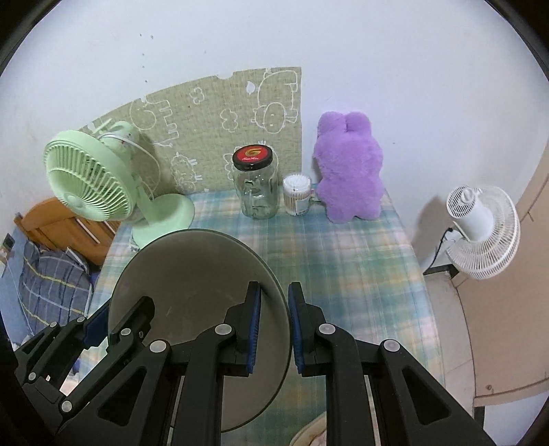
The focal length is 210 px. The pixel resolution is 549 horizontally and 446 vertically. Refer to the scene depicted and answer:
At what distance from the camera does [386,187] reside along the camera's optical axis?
523mm

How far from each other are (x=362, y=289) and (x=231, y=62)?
0.469 metres

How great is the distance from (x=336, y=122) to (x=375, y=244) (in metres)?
0.250

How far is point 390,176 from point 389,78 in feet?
0.881

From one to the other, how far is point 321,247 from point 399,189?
345mm

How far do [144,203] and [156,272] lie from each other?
34.2 cm

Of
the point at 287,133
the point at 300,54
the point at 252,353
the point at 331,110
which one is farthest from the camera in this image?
the point at 287,133

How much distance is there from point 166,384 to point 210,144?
460mm

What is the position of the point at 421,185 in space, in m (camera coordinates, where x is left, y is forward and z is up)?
(-0.443, 0.508, 0.148)

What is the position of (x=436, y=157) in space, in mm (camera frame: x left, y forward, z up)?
(-451, 424, 212)

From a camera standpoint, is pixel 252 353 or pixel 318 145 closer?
pixel 252 353

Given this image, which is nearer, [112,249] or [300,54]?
[300,54]

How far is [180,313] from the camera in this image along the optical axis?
153 millimetres

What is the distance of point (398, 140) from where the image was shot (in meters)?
0.403

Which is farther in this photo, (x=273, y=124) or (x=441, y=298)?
(x=441, y=298)

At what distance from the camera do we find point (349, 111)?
361mm

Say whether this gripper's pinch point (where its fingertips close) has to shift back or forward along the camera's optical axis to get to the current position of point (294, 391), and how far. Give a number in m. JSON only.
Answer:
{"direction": "forward", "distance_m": 0.114}

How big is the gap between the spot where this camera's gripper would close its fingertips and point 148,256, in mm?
93

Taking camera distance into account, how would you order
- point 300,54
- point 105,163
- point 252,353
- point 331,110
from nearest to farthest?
point 252,353 < point 105,163 < point 300,54 < point 331,110

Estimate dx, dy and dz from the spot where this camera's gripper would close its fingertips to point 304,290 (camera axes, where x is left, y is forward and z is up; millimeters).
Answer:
(-52, 214, -56)

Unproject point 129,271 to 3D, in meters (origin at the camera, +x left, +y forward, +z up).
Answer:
(0.103, 0.125, -0.026)

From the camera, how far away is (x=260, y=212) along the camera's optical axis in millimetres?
428

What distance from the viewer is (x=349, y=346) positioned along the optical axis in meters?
0.067

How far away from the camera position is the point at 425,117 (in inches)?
13.41

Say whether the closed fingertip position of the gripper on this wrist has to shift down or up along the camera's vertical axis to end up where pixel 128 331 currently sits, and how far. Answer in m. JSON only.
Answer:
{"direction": "down", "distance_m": 0.020}

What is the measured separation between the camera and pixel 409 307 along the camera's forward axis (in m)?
0.298

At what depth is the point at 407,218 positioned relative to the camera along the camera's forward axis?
0.621 metres
